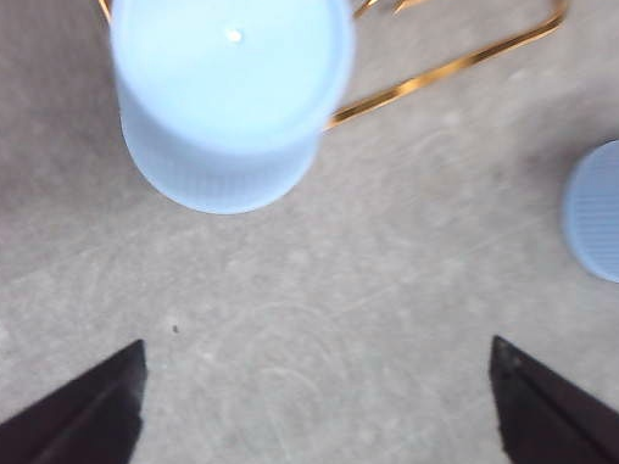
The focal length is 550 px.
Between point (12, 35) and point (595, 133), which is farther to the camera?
point (595, 133)

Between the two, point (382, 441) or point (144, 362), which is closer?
point (144, 362)

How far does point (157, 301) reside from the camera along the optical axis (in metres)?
0.280

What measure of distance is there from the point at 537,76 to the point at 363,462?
0.238m

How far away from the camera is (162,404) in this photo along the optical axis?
11.06 inches

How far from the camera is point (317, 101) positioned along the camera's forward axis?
14.5 centimetres

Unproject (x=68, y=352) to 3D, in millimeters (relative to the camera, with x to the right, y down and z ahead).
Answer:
(-116, 58, 272)

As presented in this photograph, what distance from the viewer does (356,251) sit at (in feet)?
0.981

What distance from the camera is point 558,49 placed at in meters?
0.318

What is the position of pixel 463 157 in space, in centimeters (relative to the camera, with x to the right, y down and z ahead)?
(8.7, -4.2, 31.0)

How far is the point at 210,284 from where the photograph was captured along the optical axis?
285mm

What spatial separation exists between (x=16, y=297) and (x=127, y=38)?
0.181 metres

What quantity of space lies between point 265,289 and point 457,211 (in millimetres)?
116

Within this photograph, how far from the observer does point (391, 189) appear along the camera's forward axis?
30.2 cm

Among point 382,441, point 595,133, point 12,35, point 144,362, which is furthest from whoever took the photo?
point 595,133

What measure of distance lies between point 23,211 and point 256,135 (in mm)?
174

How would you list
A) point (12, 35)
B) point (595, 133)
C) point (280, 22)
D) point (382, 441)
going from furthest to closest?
point (595, 133) > point (382, 441) > point (12, 35) > point (280, 22)

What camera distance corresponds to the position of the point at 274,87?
0.142m

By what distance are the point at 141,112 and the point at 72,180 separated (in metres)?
0.147

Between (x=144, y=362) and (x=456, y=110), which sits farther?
(x=456, y=110)

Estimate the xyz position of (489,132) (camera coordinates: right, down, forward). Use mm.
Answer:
(102, -57, 312)

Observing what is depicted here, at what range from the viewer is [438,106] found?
0.306 m

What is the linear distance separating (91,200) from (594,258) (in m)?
0.274
